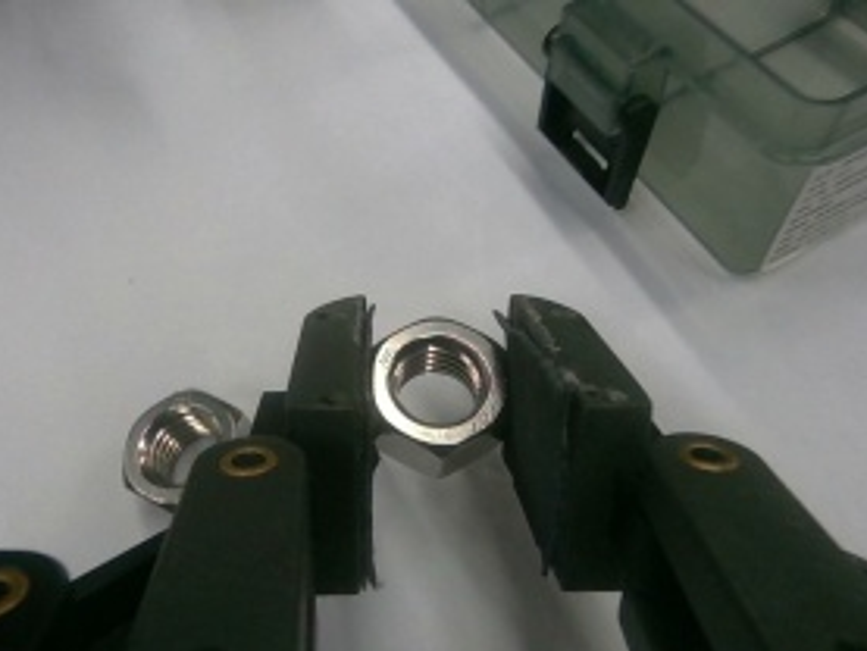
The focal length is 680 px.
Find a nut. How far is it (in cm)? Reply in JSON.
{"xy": [433, 345], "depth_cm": 10.1}
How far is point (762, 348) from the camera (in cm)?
11.9
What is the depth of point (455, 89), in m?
0.162
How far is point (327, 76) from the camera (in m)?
0.172
